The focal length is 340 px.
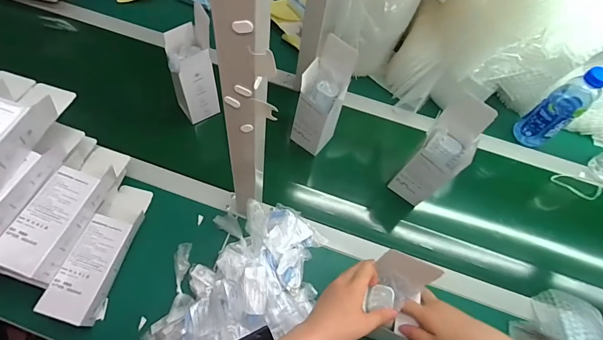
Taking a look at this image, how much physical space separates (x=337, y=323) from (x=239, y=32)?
349 millimetres

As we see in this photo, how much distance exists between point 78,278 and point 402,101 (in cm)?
75.0

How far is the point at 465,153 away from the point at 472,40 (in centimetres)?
22.7

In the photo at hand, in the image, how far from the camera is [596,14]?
1.992ft

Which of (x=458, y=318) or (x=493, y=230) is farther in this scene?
(x=493, y=230)

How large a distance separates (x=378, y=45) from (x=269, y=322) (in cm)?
61.5

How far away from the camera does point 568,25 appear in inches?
26.53

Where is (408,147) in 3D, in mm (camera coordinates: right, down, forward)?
(293, -62, 957)

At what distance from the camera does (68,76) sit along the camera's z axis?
105.2 cm

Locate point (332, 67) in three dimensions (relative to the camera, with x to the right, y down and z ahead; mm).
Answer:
(55, -187, 621)

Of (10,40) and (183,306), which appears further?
(10,40)

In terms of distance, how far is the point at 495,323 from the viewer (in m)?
0.627

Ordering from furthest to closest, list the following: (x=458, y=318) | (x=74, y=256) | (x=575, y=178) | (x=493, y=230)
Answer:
(x=493, y=230)
(x=575, y=178)
(x=74, y=256)
(x=458, y=318)

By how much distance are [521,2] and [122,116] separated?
1125 millimetres

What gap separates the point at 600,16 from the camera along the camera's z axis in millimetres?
601

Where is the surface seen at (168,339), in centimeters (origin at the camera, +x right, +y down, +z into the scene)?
(-21.4, 27.1, 54.9)

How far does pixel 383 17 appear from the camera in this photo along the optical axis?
27.01 inches

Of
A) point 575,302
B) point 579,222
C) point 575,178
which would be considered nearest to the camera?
point 575,302

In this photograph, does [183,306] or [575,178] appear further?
[575,178]

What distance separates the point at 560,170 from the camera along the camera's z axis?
2.580 ft

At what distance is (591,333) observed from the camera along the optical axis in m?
0.566

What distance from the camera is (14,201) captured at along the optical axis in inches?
18.21

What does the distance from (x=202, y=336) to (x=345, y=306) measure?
8.60 inches
